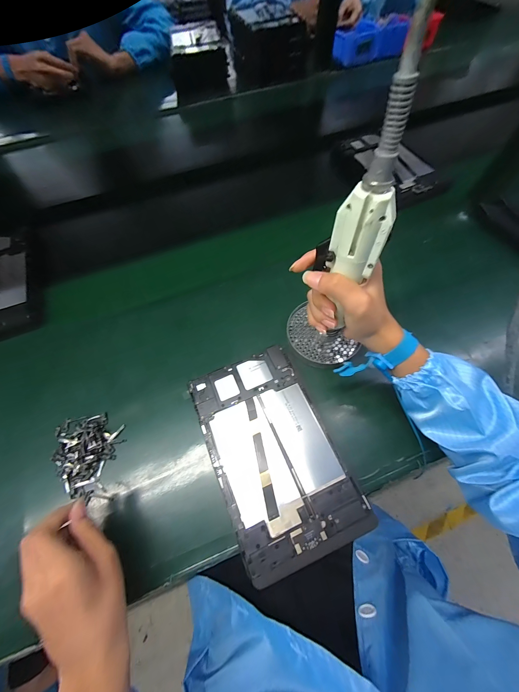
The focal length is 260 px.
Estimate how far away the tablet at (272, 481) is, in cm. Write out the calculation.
Edges: (217, 370), (319, 560)
Physical size ≈ 27.9 cm
Apparent size = sqrt((319 - 217)^2 + (560 - 370)^2) = 216 px
Depth = focal length * physical size / apparent size = 260 * 27.9 / 216 = 33.6 cm
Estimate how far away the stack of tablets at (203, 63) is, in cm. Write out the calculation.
Edges: (203, 21), (202, 100)
Physical size ≈ 25.0 cm
Apparent size = sqrt((203 - 202)^2 + (100 - 21)^2) = 79 px
Depth = focal length * physical size / apparent size = 260 * 25.0 / 79 = 82.3 cm
